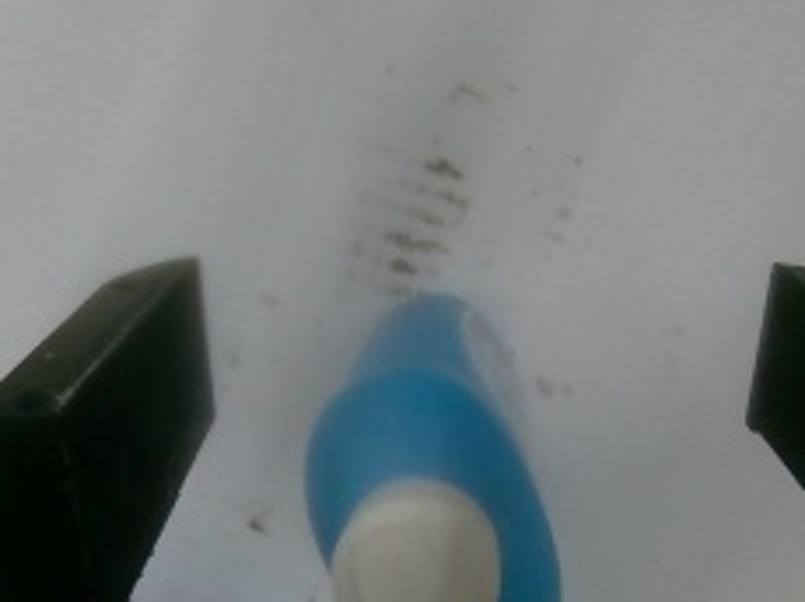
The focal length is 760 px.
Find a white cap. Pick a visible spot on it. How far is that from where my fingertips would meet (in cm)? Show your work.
Where the fingertips would meet: at (471, 331), depth ≈ 11.4 cm
White cap: at (414, 565), depth ≈ 13.9 cm
Forward = object depth - fingertip depth = 13.9 - 11.4 = 2.5 cm
Right of the fingertips ≈ -0.8 cm
Down from the fingertips ≈ 4.5 cm
Distance = sqrt(forward^2 + right^2 + down^2) = sqrt(2.5^2 + (-0.8)^2 + 4.5^2) = 5.2 cm
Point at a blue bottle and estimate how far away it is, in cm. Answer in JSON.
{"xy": [425, 502], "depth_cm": 14.6}
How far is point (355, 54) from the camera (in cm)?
32.1
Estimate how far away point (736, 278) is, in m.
0.316
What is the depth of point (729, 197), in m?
0.314
